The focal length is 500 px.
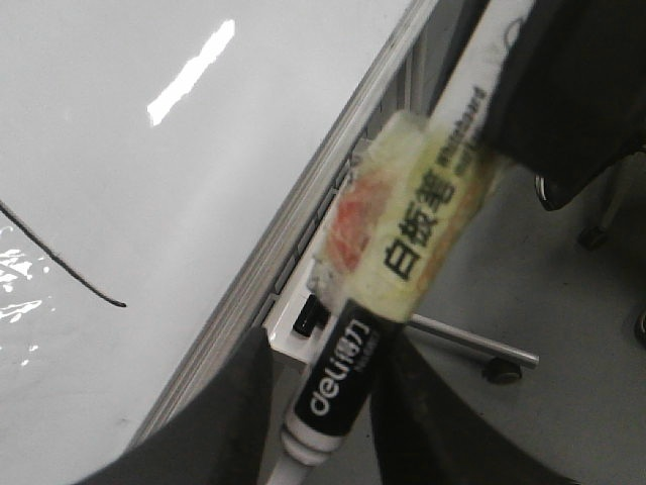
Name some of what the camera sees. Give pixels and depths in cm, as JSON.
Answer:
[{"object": "wheeled stand leg", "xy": [474, 345], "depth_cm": 113.3}]

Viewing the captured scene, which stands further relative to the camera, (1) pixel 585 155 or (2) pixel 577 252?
(2) pixel 577 252

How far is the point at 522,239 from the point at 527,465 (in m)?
1.35

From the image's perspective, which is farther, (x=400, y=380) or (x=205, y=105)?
(x=205, y=105)

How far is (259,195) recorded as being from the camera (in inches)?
10.33

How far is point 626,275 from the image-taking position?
1.25 m

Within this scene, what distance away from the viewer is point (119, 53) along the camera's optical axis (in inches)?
8.70

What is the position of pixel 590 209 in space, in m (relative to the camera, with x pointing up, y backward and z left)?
(0.035, -1.370, -0.730)

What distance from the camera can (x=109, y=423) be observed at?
0.664 ft

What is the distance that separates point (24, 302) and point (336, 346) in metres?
0.15

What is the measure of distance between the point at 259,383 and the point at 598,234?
4.655 ft

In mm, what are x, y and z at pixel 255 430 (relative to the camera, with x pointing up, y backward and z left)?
(-37, -90, 12)

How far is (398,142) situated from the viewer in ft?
0.30

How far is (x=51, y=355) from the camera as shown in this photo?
193 millimetres

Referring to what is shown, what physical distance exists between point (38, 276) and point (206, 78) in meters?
0.12

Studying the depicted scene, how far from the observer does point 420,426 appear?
2.98 inches

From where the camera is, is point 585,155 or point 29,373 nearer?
point 585,155

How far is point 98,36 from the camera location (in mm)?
216
